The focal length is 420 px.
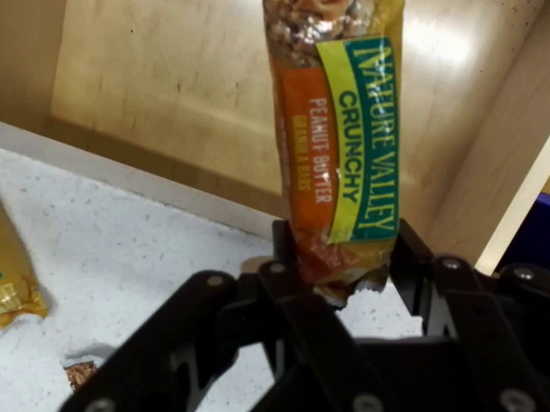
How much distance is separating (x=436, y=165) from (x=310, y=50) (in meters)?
0.254

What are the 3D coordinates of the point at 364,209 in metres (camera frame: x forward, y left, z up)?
(0.138, -0.029, -0.001)

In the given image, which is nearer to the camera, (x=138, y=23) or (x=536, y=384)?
(x=536, y=384)

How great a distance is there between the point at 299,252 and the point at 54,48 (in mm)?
300

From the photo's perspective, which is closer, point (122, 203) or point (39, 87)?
point (122, 203)

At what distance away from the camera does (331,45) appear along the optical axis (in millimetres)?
121

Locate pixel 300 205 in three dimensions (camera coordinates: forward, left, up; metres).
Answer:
(0.138, -0.008, 0.000)

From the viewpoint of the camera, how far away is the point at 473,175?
317mm

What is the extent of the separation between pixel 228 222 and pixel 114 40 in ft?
0.699

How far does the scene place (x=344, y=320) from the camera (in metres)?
0.221

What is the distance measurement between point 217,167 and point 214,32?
0.109m

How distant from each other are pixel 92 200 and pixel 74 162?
2.7 cm

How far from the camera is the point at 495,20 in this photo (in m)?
0.308

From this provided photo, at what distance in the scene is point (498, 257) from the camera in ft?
0.883

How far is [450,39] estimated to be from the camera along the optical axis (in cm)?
31.4

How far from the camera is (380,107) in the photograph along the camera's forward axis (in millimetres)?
126

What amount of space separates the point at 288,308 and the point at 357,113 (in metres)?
0.063

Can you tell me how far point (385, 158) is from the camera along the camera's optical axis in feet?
0.432

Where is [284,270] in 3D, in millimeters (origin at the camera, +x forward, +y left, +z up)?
(124, -3, -19)

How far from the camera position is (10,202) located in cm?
21.5

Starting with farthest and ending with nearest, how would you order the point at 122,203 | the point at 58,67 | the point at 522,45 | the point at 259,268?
the point at 58,67, the point at 522,45, the point at 122,203, the point at 259,268

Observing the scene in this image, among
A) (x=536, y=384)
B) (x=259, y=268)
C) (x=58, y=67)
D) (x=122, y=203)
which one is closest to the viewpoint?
(x=536, y=384)

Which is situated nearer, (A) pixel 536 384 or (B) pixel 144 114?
(A) pixel 536 384
